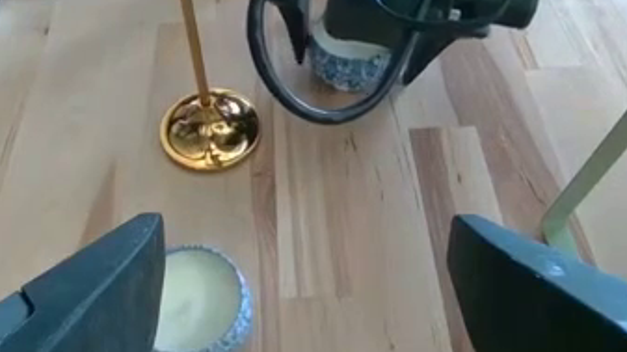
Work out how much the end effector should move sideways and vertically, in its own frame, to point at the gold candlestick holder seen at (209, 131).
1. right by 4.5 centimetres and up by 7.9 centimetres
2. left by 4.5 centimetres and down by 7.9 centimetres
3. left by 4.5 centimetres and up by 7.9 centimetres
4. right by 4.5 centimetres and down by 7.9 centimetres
2

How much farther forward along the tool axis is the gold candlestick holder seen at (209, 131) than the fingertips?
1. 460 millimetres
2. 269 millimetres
2

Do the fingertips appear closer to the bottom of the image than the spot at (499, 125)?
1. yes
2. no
1

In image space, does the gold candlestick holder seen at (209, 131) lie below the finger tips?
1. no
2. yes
1

